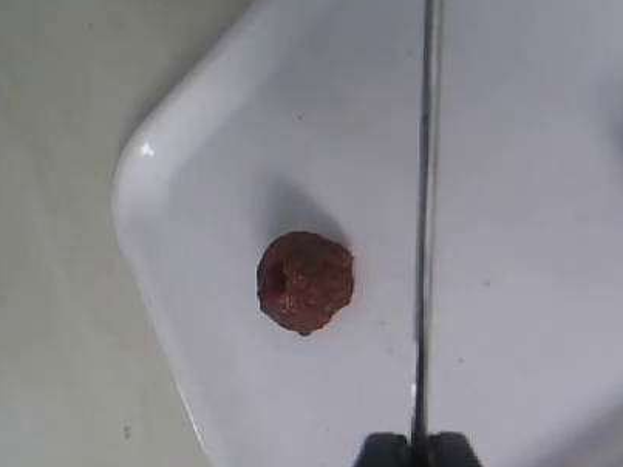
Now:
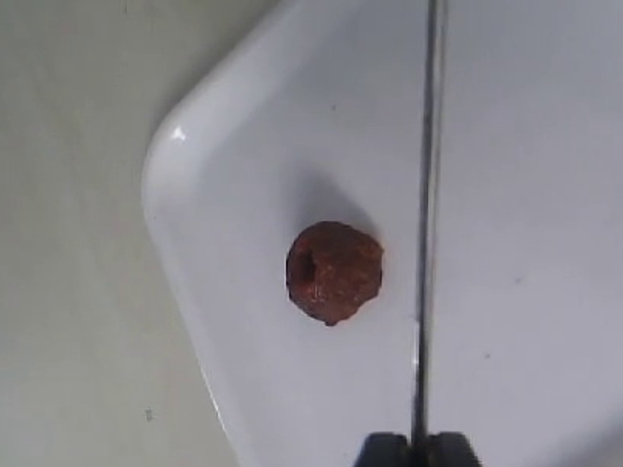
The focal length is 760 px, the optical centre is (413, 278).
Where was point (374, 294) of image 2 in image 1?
[346, 302]
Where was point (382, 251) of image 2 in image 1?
[353, 259]
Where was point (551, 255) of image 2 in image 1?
[519, 257]
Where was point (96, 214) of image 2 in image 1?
[68, 231]
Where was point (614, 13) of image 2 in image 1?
[573, 15]
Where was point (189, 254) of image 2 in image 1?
[162, 268]
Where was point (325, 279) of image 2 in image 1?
[296, 289]
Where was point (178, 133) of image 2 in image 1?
[146, 149]
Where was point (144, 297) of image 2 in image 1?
[118, 313]
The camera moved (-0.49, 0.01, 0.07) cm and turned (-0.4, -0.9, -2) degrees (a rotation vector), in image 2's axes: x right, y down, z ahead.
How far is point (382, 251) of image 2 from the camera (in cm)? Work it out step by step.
Same point in image 1: (353, 259)
Lens distortion: small
Corrected for the turn = (353, 259) rotated by (0.4, 0.9, 2) degrees = (366, 252)
Disparity in x = 366 − 382 = -16 px
Pixels from centre = 366 − 413 = -47 px
Depth = (focal length × move right − pixels from centre × move ahead) / disparity = (760 × (-0.49) − (-47) × 0.07) / (-16) = (-372.4 − (-3.29)) / (-16) = -369.11 / (-16) = 23.1 cm
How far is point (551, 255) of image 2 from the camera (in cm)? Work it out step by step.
Same point in image 1: (519, 257)
Lens distortion: small
Corrected for the turn = (519, 257) rotated by (0.4, 0.9, 2) degrees = (532, 256)
Disparity in x = 532 − 551 = -19 px
Pixels from centre = 532 − 413 = 119 px
Depth = (focal length × move right − pixels from centre × move ahead) / disparity = (760 × (-0.49) − 119 × 0.07) / (-19) = (-372.4 − 8.33) / (-19) = -380.73 / (-19) = 20.0 cm
